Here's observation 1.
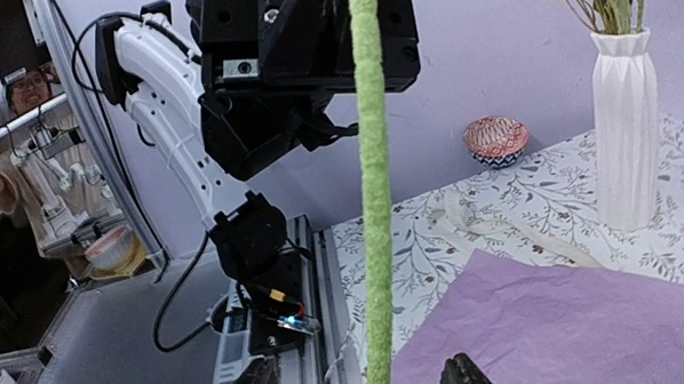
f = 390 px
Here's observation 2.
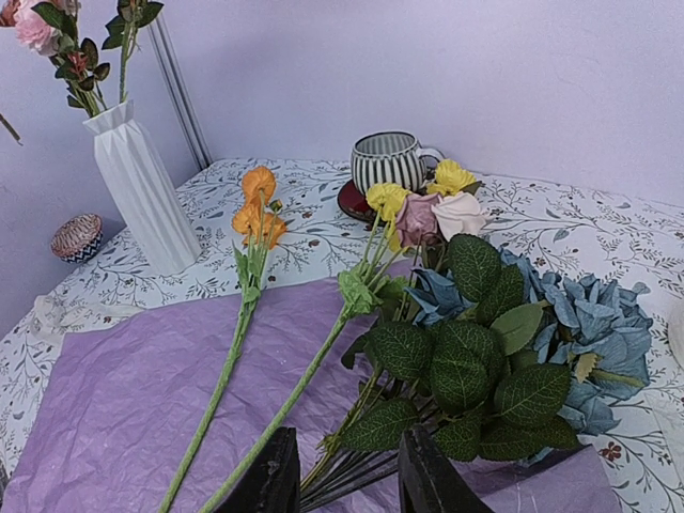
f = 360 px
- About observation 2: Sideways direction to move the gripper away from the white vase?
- Right.
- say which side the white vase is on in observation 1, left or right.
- Right.
